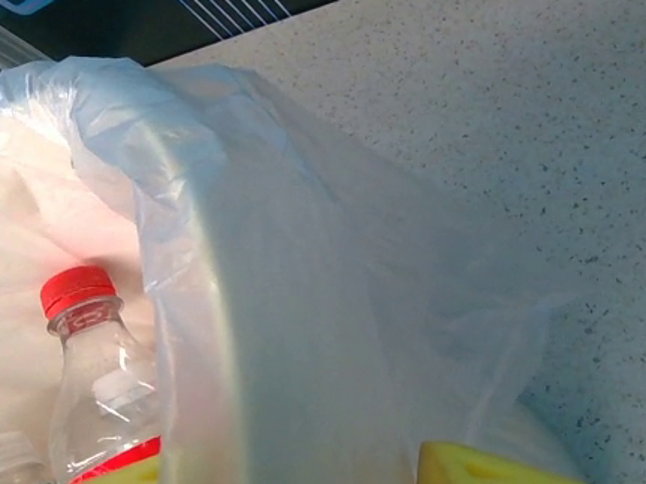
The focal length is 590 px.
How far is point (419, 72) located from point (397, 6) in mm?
90

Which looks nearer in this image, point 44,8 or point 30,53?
point 44,8

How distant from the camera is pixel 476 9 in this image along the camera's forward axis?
0.486m

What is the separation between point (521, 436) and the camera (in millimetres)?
333

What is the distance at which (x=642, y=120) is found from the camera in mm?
368

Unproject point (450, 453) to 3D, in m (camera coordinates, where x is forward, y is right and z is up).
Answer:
(0.083, 0.018, -0.030)

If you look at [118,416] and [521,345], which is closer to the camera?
[118,416]

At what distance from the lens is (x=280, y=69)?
0.616 m

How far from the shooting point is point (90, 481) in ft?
0.245

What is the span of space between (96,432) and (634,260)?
11.80 inches

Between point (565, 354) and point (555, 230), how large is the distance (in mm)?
80

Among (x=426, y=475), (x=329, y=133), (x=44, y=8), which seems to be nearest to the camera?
(x=426, y=475)

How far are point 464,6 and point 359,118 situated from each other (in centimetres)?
12.6

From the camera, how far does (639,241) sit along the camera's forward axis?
34.3cm

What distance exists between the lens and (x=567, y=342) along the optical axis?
1.130 feet

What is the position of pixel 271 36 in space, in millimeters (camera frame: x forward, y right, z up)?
(651, -57, 228)

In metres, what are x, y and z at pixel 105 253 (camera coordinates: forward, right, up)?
(0.236, -0.088, -0.005)

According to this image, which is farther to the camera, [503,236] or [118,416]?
[503,236]

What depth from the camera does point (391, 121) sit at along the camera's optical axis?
1.627 ft

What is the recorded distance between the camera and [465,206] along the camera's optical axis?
420 millimetres

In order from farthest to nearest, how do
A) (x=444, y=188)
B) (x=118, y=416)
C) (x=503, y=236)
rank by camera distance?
(x=444, y=188)
(x=503, y=236)
(x=118, y=416)

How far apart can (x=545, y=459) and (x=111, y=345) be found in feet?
0.787

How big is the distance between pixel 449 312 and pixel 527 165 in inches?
4.61
